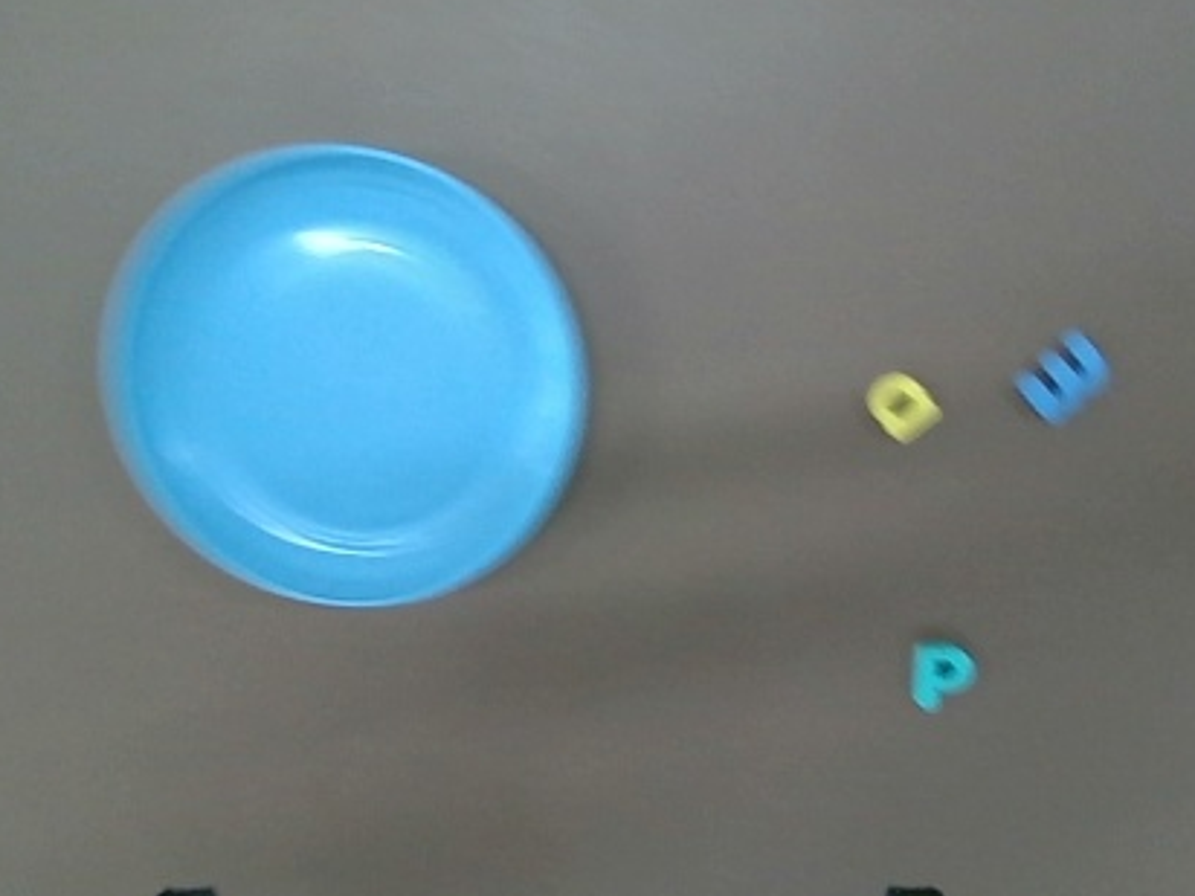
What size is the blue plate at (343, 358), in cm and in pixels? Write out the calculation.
Real span ≈ 20.3 cm
Edges: (102, 375), (584, 375)
Span in the image = 584 − 102 = 482 px
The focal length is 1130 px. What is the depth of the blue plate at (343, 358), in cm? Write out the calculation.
Distance = focal length × real span ÷ span in the image = 1130 × 20.3 ÷ 482 = 47.6 cm
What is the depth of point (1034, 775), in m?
0.559
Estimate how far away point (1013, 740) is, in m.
0.554
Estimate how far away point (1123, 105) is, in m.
0.483
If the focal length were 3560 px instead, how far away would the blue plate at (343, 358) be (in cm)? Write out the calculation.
Distance = focal length × real span ÷ span in the image = 3560 × 20.3 ÷ 482 = 149.9 cm
